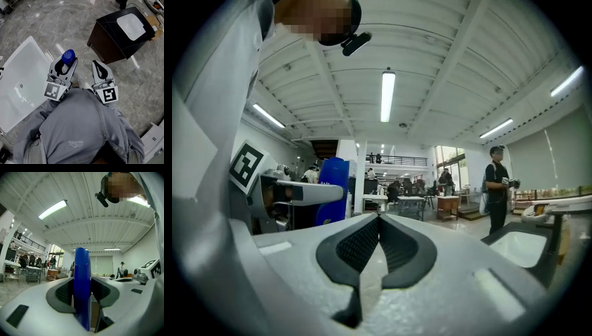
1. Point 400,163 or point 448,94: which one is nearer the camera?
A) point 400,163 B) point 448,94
B
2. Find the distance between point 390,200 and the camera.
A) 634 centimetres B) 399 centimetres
B
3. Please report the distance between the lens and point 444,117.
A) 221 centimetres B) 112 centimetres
A
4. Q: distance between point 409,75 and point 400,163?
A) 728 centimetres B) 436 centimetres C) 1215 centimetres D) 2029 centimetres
B
